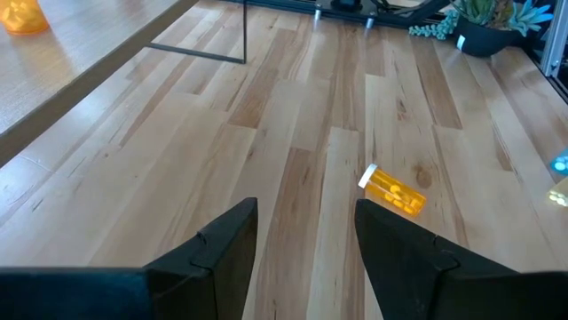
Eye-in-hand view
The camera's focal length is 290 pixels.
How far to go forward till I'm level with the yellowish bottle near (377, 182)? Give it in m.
0.175 metres.
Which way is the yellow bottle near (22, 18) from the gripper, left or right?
Left.
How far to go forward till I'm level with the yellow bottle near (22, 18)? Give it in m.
0.099 metres.
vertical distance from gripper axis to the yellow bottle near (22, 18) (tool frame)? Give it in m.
Up by 0.079 metres.
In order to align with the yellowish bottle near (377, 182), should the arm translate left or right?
Right.
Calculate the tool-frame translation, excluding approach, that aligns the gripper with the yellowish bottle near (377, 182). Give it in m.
Right by 0.084 metres, then down by 0.065 metres.
